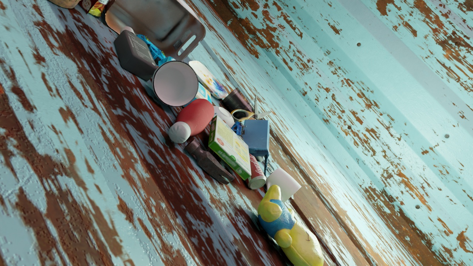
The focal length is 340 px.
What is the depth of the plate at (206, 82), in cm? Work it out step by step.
Edges: (190, 60), (224, 98)
True span ≈ 19.6 cm
Span in the image = sqrt((224 - 190)^2 + (98 - 60)^2) = 51 px
Distance = focal length * true span / span in the image = 340 * 19.6 / 51 = 130.7 cm
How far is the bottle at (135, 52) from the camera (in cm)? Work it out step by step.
Edges: (114, 39), (155, 71)
True span ≈ 13.4 cm
Span in the image = sqrt((155 - 114)^2 + (71 - 39)^2) = 52 px
Distance = focal length * true span / span in the image = 340 * 13.4 / 52 = 87.6 cm
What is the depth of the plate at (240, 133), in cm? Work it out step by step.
Edges: (234, 122), (264, 159)
True span ≈ 16.0 cm
Span in the image = sqrt((264 - 234)^2 + (159 - 122)^2) = 48 px
Distance = focal length * true span / span in the image = 340 * 16.0 / 48 = 113.3 cm
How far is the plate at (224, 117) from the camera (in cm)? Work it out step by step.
Edges: (213, 106), (233, 124)
True span ≈ 8.9 cm
Span in the image = sqrt((233 - 213)^2 + (124 - 106)^2) = 27 px
Distance = focal length * true span / span in the image = 340 * 8.9 / 27 = 112.1 cm
